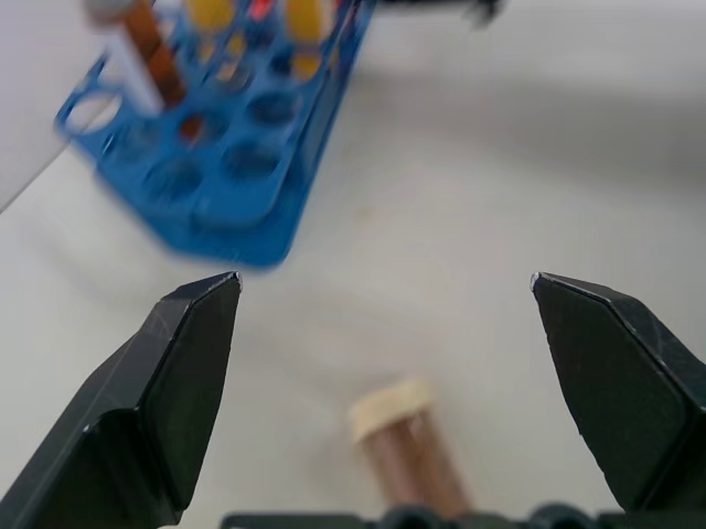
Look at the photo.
Input: the camera and the point at (163, 150) less than 500 millimetres apart? Return a boolean.
Output: true
Input: Determine whether the point at (121, 107) is positioned farther from the camera than the point at (93, 382). Return a boolean.
Output: true
Input: Measure the straight-line distance from the point at (163, 150) to the point at (23, 161). [millimetres] No need to be exact.
Output: I'd say 159 millimetres.
Input: Tell me how far into the scene the point at (23, 161) sits, measured from the camera. [millimetres] No need to be exact.
Output: The depth is 297 millimetres.
